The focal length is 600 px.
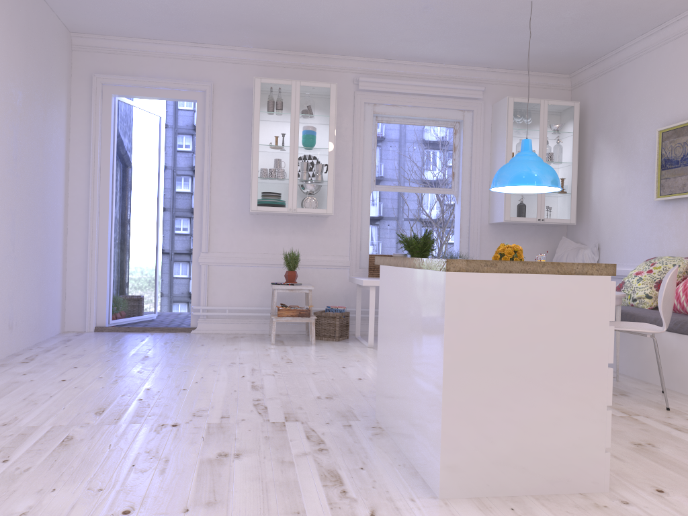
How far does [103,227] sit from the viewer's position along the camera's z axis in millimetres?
5997

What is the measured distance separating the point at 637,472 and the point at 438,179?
4.61 m

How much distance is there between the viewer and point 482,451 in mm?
2112

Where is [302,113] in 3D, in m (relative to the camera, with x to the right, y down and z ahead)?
(-0.41, -1.42, 5.86)

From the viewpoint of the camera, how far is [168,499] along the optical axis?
202 cm

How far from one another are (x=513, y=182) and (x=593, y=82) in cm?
254

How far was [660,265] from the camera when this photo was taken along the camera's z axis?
4.80 meters

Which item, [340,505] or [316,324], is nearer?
[340,505]

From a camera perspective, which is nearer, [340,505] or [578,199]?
[340,505]

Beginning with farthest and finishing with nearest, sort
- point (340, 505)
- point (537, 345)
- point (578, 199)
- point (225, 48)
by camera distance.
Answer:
point (578, 199) > point (225, 48) > point (537, 345) > point (340, 505)

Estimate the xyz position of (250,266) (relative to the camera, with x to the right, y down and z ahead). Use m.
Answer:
(-0.97, 0.09, 6.19)

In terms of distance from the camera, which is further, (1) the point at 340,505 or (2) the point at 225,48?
(2) the point at 225,48

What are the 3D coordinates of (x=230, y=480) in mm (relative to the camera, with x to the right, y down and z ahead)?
(-419, 823, 2208)

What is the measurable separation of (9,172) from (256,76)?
2.67 m

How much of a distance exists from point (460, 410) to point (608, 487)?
648 millimetres

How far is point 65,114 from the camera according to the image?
574 centimetres

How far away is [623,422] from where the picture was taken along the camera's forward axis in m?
3.15

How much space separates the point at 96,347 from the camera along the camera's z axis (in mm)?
5046

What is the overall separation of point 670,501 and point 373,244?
7.79 meters

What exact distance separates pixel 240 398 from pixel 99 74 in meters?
4.03

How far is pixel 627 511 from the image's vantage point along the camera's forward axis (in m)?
2.03

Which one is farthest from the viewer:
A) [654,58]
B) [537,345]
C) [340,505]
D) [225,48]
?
[225,48]

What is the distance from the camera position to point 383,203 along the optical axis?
387 inches
